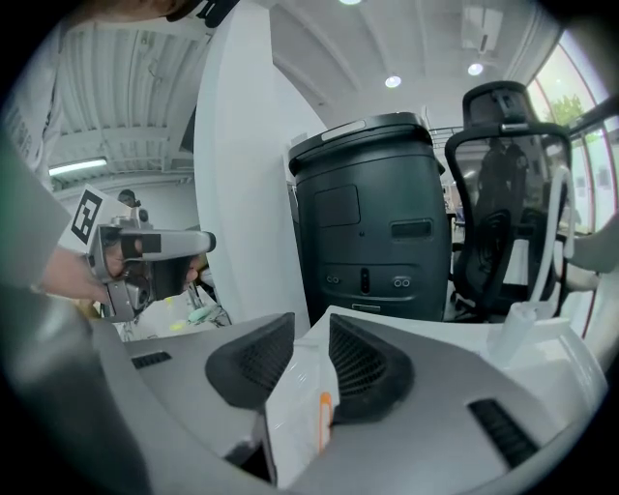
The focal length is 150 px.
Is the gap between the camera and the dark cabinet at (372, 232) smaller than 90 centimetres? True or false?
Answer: True.
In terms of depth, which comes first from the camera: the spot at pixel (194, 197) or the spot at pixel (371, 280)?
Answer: The spot at pixel (371, 280).
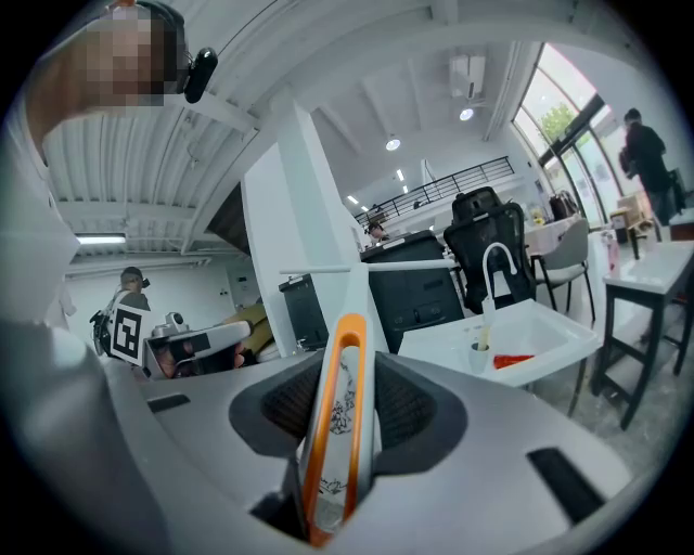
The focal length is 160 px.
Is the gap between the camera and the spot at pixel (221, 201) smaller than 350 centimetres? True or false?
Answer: True.
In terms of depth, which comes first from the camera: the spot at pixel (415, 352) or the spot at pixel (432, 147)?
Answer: The spot at pixel (415, 352).
